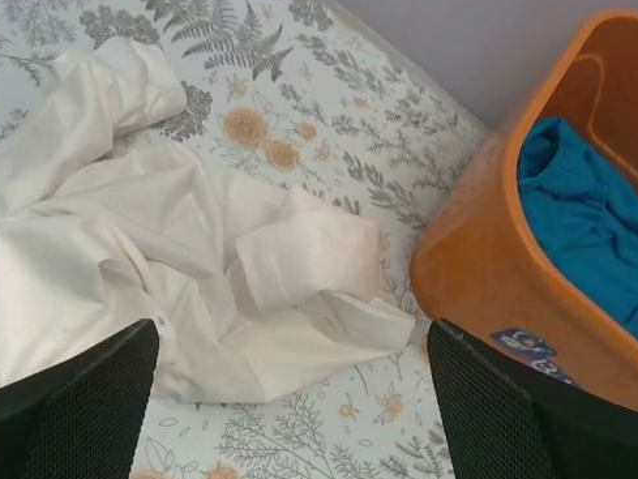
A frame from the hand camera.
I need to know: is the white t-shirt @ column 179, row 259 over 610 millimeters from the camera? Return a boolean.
false

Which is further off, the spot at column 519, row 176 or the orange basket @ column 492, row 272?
That would be the spot at column 519, row 176.

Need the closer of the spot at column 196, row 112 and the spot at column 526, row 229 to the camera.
The spot at column 526, row 229, by the look of it.

